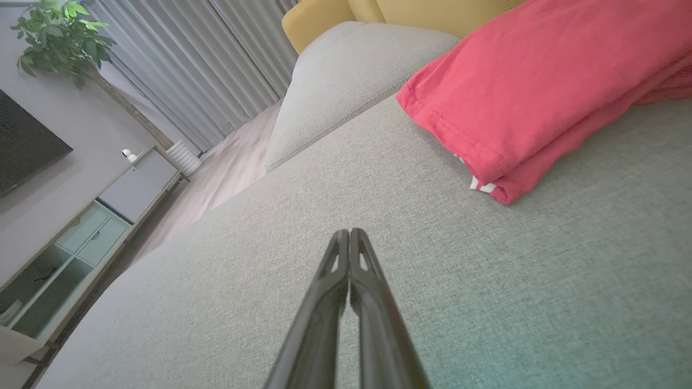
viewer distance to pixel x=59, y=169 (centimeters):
208.3
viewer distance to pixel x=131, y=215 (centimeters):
213.4
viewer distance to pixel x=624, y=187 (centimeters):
13.4
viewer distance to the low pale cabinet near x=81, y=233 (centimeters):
176.5
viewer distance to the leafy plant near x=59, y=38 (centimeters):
215.1
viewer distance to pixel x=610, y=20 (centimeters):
15.2
